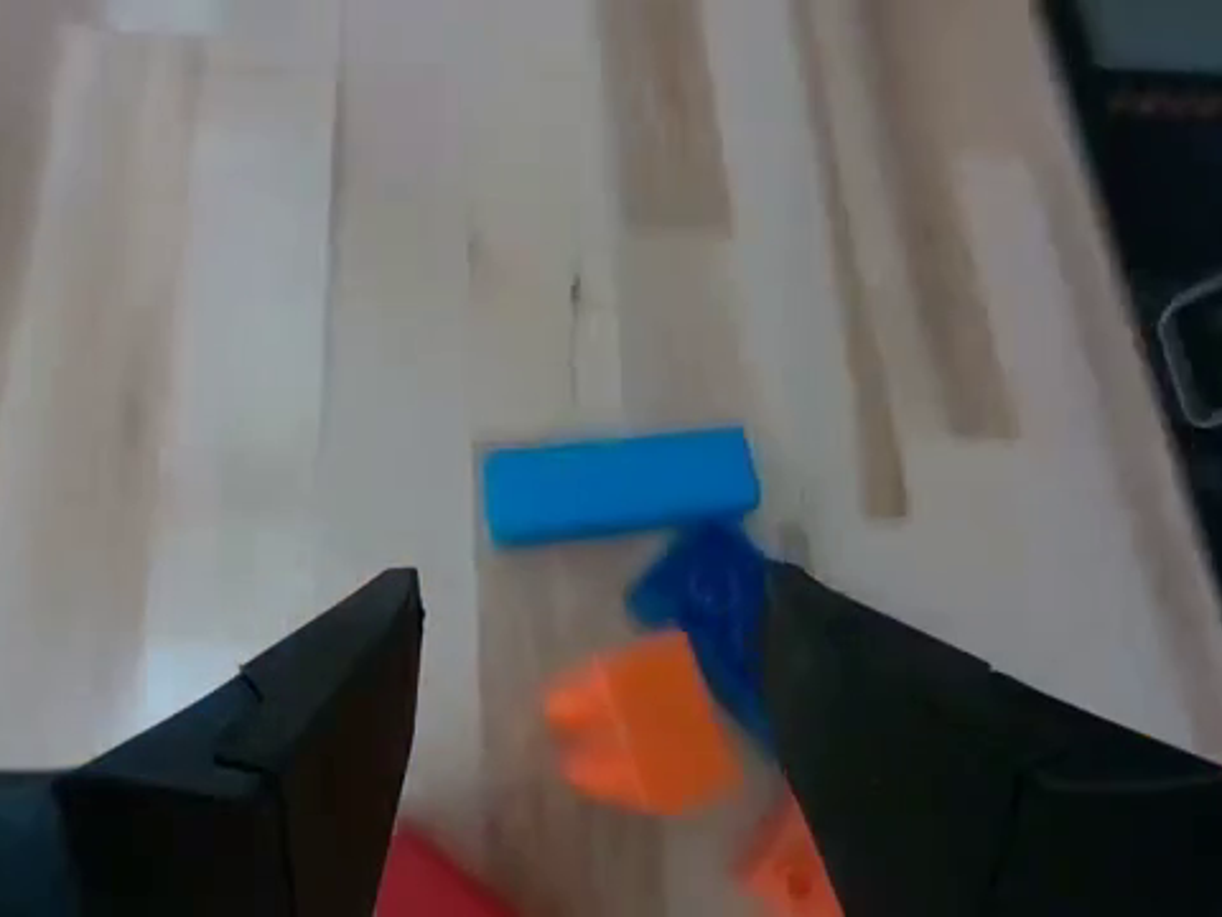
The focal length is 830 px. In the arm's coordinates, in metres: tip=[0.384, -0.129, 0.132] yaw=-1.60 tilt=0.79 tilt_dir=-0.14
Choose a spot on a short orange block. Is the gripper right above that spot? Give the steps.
Short orange block: at (647, 760)
Spot straight below the gripper: (495, 726)
Gap right in the picture ≈ 0.023 m
Gap up in the picture ≈ -0.013 m
Picture right, in the arm's axes = (cos(yaw), sin(yaw)) = (cos(-1.60), sin(-1.60)) = (-0.029, -1.000)
Picture up, in the arm's axes = (-sin(yaw), cos(yaw)) = (1.000, -0.029)
Move = gap right × picture right + gap up × picture up = 0.023 × (-0.029, -1.000) + (-0.013) × (1.000, -0.029) = (-0.014, -0.023) m
New position = tip + move = (0.384, -0.129) + (-0.014, -0.023) = (0.370, -0.152) m
Distance to move = √((-0.014)² + (-0.023)²) = 0.027 m
Lined up (within 0.02 m)? 0.027 ≥ 0.02, so no
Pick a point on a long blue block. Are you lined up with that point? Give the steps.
Long blue block: at (591, 487)
Spot straight below the gripper: (495, 726)
Gap right in the picture ≈ 0.024 m
Gap up in the picture ≈ 0.061 m
Picture right, in the arm's axes = (cos(yaw), sin(yaw)) = (cos(-1.60), sin(-1.60)) = (-0.029, -1.000)
Picture up, in the arm's axes = (-sin(yaw), cos(yaw)) = (1.000, -0.029)
Move = gap right × picture right + gap up × picture up = 0.024 × (-0.029, -1.000) + 0.061 × (1.000, -0.029) = (0.060, -0.026) m
New position = tip + move = (0.384, -0.129) + (0.060, -0.026) = (0.444, -0.155) m
Distance to move = √(0.060² + (-0.026)²) = 0.065 m
Lined up (within 0.02 m)? 0.065 ≥ 0.02, so no
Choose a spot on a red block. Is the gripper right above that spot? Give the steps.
Red block: at (416, 877)
Spot straight below the gripper: (495, 726)
Gap right in the picture ≈ -0.019 m
Gap up in the picture ≈ -0.036 m
Picture right, in the arm's axes = (cos(yaw), sin(yaw)) = (cos(-1.60), sin(-1.60)) = (-0.029, -1.000)
Picture up, in the arm's axes = (-sin(yaw), cos(yaw)) = (1.000, -0.029)
Move = gap right × picture right + gap up × picture up = -0.019 × (-0.029, -1.000) + (-0.036) × (1.000, -0.029) = (-0.035, 0.020) m
New position = tip + move = (0.384, -0.129) + (-0.035, 0.020) = (0.349, -0.109) m
Distance to move = √((-0.035)² + 0.020²) = 0.040 m
Lined up (within 0.02 m)? 0.040 ≥ 0.02, so no
